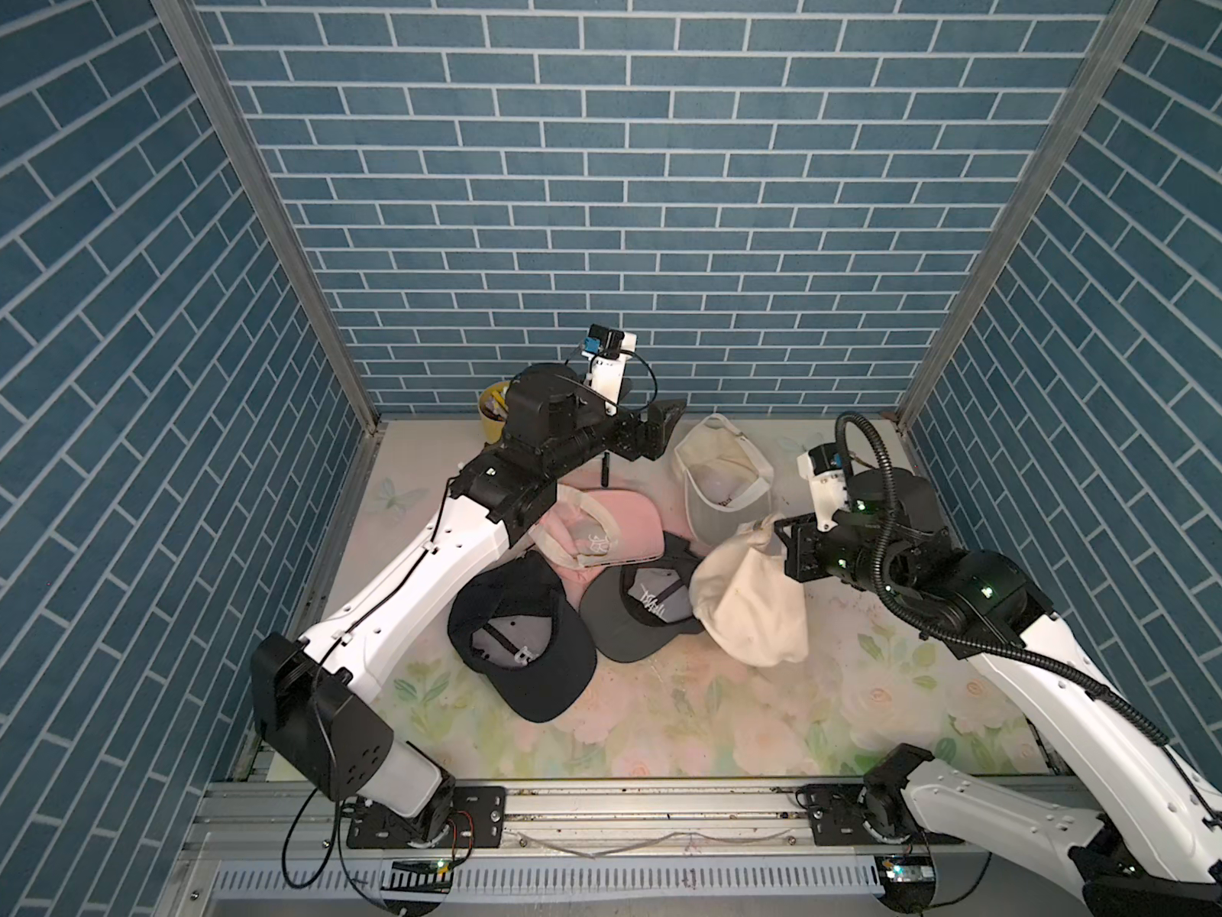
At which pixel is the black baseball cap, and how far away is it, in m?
(566, 651), 0.879 m
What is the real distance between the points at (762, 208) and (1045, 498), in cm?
63.4
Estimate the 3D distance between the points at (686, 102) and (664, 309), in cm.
34.4
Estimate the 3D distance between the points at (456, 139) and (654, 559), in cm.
71.6
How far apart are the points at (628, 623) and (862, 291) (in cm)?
73.1
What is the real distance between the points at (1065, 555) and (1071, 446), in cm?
16.1
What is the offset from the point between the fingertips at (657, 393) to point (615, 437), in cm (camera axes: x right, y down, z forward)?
-5.3, 5.9, -7.1
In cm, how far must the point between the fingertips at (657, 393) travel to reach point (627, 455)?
10.9
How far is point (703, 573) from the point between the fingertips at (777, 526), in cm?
13.0
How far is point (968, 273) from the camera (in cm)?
101.2
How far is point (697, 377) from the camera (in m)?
1.195
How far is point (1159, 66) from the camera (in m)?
0.698
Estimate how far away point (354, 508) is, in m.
1.105
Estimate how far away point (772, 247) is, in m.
0.967
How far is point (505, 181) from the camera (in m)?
0.886
